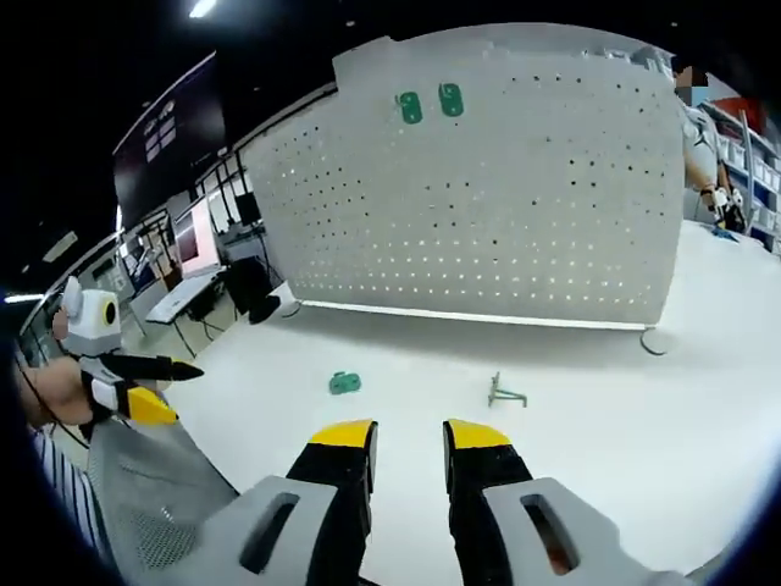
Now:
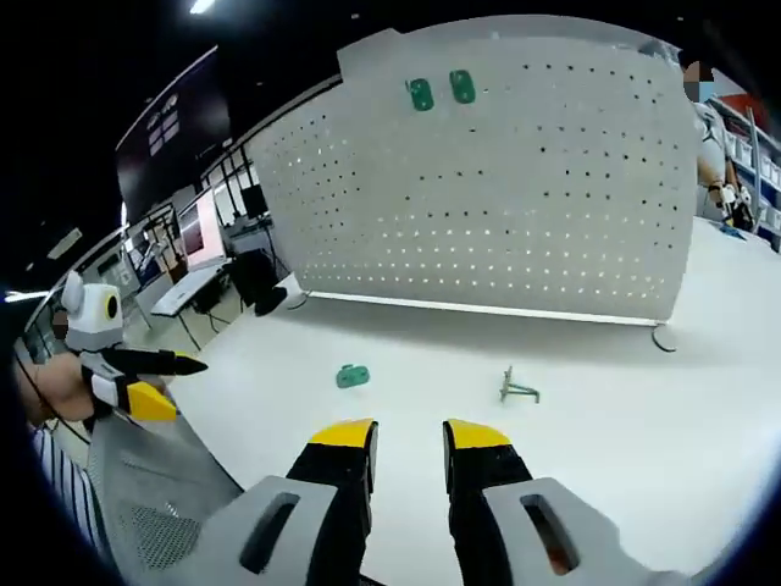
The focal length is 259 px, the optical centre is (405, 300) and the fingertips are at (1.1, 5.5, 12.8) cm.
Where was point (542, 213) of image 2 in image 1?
[529, 222]
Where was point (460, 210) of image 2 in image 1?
[448, 221]
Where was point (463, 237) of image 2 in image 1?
[451, 247]
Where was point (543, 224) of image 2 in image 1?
[530, 233]
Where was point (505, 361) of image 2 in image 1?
[494, 368]
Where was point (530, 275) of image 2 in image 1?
[517, 283]
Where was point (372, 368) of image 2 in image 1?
[363, 375]
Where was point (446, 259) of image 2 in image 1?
[435, 269]
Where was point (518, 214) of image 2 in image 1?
[505, 224]
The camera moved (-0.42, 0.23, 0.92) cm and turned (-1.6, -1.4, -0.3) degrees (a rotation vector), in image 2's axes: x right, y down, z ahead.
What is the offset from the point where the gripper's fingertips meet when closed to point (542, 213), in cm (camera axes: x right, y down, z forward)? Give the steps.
In image 1: (529, 222)
Lens distortion: too large to triangulate
Depth by eye ≈ 26.3 cm
Right of the camera ≈ 16.2 cm
Down from the camera ≈ -10.3 cm
From the fingertips = (right, down, depth) - fingertips = (16.2, -10.3, 26.3) - (1.1, 5.5, 12.8) = (15.1, -15.8, 13.5) cm
Between the fingers? no
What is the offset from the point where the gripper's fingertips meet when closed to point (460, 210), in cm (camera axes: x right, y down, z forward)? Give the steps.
In image 1: (448, 221)
Lens distortion: small
With the camera's turn undone = (448, 221) rotated by (1.6, 1.4, 0.3) degrees = (455, 213)
Parallax in x = 455 - 460 = -5 px, too small to triangulate
Depth by eye ≈ 30.9 cm
Right of the camera ≈ 7.0 cm
Down from the camera ≈ -11.3 cm
From the fingertips = (right, down, depth) - fingertips = (7.0, -11.3, 30.9) - (1.1, 5.5, 12.8) = (5.9, -16.8, 18.1) cm
Between the fingers? no
